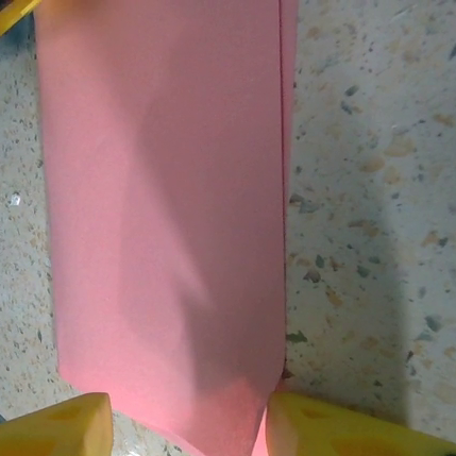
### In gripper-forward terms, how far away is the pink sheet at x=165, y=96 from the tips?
The pink sheet at x=165, y=96 is 45 millimetres ahead.

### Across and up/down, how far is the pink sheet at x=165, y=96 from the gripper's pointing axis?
It's 6 millimetres left and 63 millimetres up in the gripper's frame.

